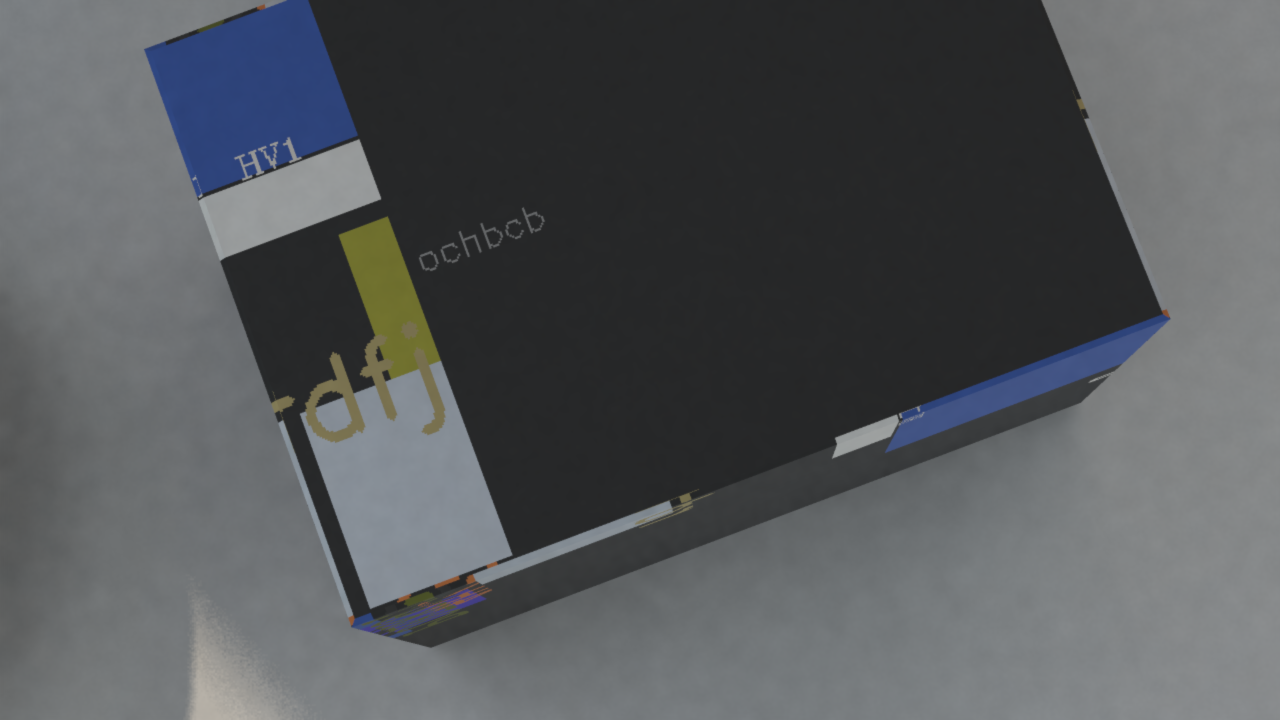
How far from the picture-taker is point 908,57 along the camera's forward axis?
1.158 ft

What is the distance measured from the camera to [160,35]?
453mm

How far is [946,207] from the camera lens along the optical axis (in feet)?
1.150

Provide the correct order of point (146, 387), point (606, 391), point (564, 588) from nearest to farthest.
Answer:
point (606, 391) < point (564, 588) < point (146, 387)

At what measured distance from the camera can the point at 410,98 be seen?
0.355 m

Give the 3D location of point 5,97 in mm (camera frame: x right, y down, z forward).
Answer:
(-101, -42, 452)

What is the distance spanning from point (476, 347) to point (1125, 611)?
0.134 metres

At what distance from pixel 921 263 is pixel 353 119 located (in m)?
0.073

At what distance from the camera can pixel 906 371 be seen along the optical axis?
0.348 m

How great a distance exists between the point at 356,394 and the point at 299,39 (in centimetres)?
4.5

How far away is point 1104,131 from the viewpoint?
1.462ft

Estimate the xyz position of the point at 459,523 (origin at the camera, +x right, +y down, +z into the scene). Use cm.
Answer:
(-2.2, 2.0, 34.8)

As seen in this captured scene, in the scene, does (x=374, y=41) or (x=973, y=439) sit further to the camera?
(x=973, y=439)

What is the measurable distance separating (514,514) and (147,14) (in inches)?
5.65

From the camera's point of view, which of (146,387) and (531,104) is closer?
(531,104)

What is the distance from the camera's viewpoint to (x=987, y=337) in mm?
348

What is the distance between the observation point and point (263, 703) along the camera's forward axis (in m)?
0.438

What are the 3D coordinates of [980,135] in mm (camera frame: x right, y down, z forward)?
(42, -28, 352)

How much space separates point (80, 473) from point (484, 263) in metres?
0.119

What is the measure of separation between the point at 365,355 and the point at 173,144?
11.3 cm

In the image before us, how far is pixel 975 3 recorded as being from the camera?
0.354 m

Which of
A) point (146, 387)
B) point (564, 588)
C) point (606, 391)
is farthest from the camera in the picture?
point (146, 387)

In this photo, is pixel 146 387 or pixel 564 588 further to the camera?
pixel 146 387
